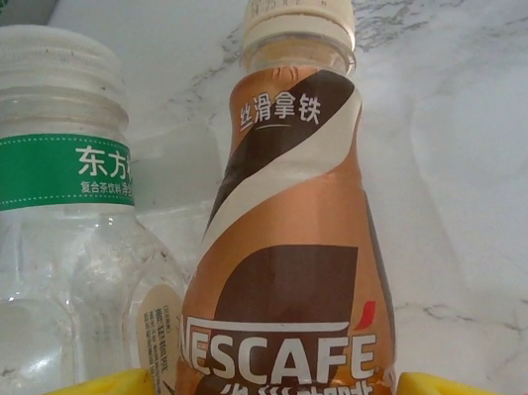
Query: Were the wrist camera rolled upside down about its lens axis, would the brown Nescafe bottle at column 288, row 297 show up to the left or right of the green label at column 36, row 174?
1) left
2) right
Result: 1) left
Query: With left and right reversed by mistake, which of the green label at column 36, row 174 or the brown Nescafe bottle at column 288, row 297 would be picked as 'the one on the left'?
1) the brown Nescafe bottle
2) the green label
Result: 1) the brown Nescafe bottle
